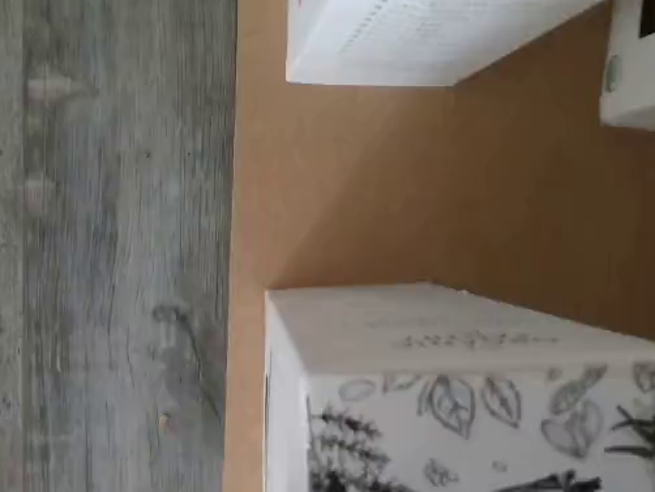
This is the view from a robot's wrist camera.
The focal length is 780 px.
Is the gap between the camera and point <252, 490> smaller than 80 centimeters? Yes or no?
yes

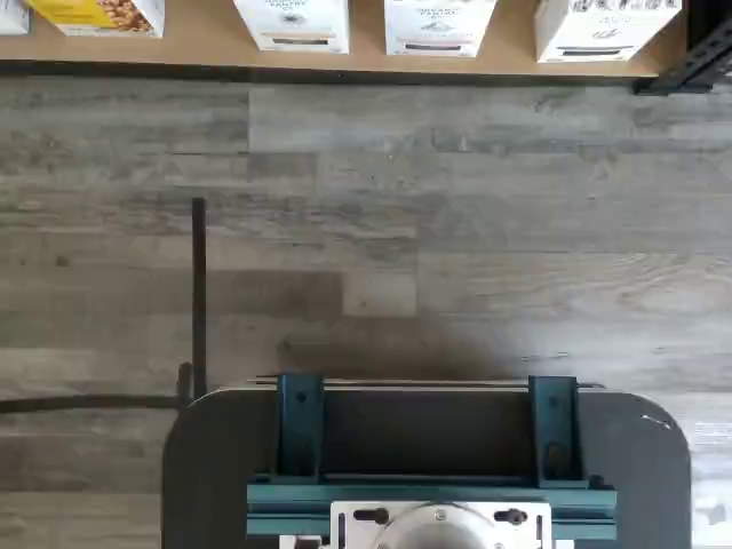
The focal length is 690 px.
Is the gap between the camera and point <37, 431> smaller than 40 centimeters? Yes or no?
no

